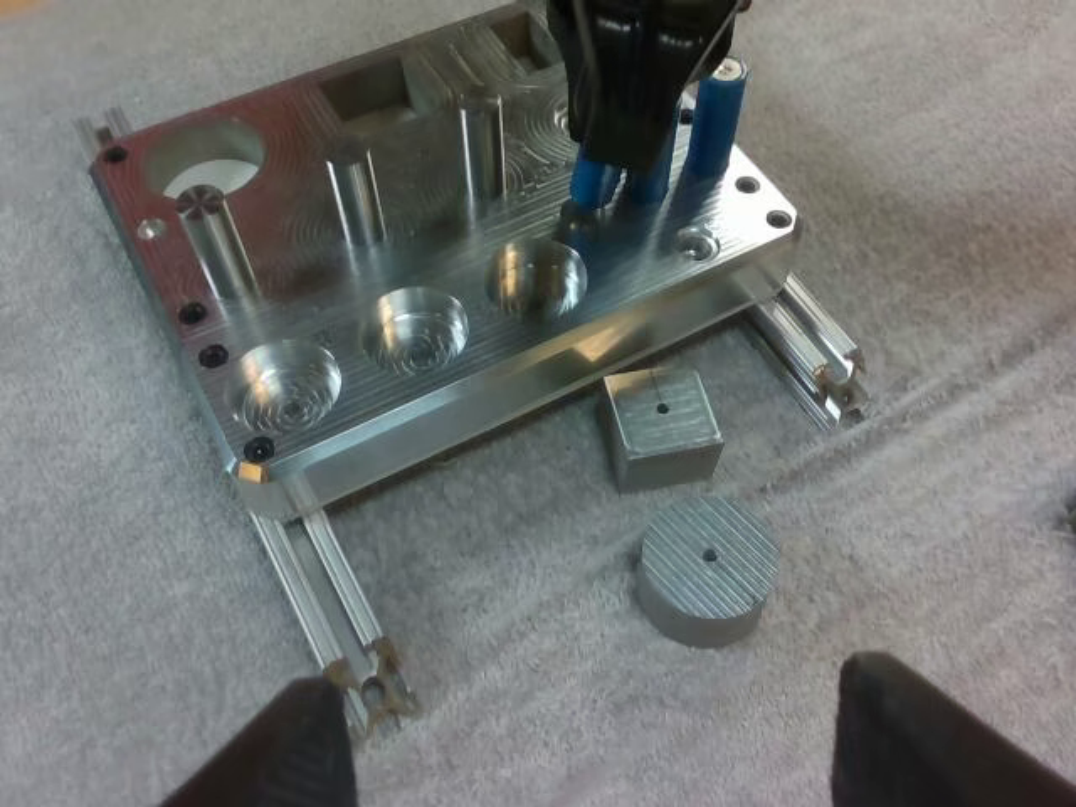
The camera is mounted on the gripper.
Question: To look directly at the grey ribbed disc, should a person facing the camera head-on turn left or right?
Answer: left

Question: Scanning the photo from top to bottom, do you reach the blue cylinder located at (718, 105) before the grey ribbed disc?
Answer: yes

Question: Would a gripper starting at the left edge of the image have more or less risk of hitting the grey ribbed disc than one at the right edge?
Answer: less

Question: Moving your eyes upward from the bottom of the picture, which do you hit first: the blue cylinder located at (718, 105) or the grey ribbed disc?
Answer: the grey ribbed disc

